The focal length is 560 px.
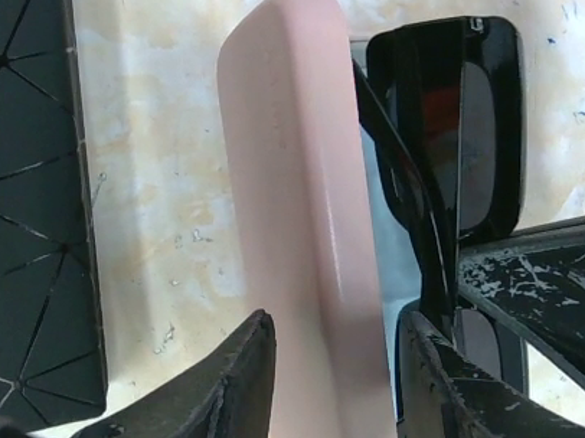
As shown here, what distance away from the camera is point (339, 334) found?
0.436ft

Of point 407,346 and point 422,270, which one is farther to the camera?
point 422,270

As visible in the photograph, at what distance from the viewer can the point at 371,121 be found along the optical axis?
153 millimetres

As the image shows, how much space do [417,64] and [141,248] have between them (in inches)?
4.58

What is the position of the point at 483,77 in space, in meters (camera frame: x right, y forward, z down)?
(0.050, 0.145, -0.037)

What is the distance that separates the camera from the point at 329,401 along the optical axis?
5.46 inches

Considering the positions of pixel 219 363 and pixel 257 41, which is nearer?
pixel 219 363

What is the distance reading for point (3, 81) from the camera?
0.531 ft

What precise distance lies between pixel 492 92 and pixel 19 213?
0.440 feet

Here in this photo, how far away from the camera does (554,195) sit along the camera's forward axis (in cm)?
23.9

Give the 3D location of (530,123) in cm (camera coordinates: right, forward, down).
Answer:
(10.2, 23.5, -4.1)

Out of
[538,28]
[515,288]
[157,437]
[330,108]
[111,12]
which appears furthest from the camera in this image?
[538,28]

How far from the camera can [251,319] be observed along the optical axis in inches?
5.53

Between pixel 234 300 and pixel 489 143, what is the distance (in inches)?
4.34

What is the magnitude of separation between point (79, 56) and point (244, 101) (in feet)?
0.23

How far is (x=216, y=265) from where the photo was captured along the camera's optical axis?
0.21 metres

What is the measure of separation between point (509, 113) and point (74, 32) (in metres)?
0.14

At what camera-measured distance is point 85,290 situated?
0.17 metres

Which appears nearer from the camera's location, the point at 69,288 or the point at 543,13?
the point at 69,288

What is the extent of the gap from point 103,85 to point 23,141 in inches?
1.82

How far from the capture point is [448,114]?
147 mm

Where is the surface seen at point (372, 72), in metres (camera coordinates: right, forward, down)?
(0.022, 0.156, -0.040)

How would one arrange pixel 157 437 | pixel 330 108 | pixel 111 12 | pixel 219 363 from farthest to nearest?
1. pixel 111 12
2. pixel 330 108
3. pixel 219 363
4. pixel 157 437
